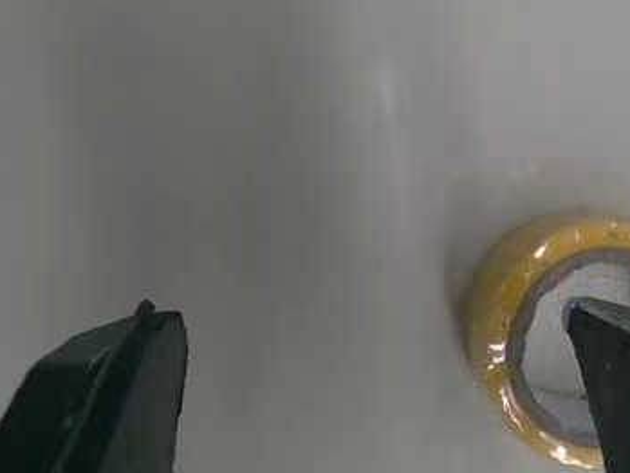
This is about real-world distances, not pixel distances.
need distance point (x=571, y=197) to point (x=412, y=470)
It's about 0.060 m.

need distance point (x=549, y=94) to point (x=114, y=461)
It's about 0.102 m.

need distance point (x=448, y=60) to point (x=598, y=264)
It's about 0.047 m.

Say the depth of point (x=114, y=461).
About 0.066 m from the camera.

